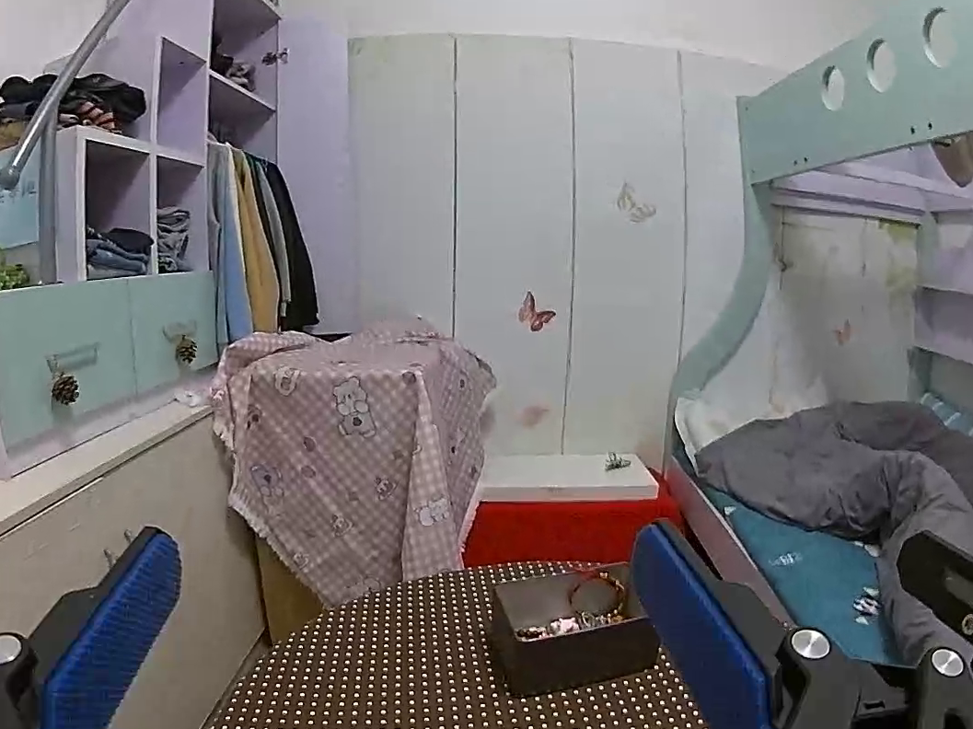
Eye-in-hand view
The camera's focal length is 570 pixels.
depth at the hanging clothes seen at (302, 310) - 172.0 centimetres.
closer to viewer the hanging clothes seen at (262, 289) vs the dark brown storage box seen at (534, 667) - The dark brown storage box.
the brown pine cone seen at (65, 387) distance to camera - 81.9 centimetres.
